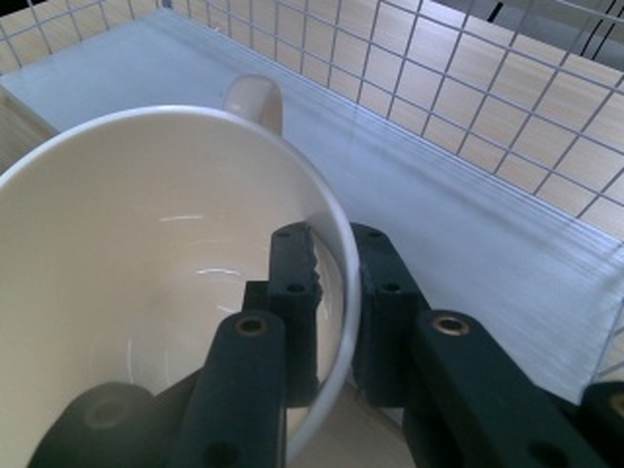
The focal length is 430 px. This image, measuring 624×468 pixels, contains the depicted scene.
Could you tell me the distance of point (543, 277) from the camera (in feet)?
0.727

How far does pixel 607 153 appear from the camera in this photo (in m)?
0.305

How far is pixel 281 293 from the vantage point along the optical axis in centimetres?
7.4

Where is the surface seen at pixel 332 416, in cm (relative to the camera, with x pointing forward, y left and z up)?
(18.4, -0.9, -7.9)

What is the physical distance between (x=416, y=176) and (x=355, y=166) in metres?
0.037

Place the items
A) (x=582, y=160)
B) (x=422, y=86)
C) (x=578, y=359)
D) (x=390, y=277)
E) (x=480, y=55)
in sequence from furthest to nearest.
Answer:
1. (x=480, y=55)
2. (x=422, y=86)
3. (x=582, y=160)
4. (x=578, y=359)
5. (x=390, y=277)

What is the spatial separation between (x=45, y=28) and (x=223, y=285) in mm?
332

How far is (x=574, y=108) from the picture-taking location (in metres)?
0.339

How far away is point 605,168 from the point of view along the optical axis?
0.968ft

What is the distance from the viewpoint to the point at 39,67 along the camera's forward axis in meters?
0.302

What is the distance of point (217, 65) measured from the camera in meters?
0.319

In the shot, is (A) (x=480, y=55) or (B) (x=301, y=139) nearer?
(B) (x=301, y=139)

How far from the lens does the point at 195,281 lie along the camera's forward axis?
0.178 metres

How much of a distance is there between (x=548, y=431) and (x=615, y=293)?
0.693ft

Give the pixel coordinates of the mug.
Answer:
[139, 283]

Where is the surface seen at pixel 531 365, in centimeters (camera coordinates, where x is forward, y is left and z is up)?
(19.3, -9.7, -5.9)

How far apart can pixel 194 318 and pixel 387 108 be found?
8.43 inches

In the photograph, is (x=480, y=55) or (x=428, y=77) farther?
(x=480, y=55)
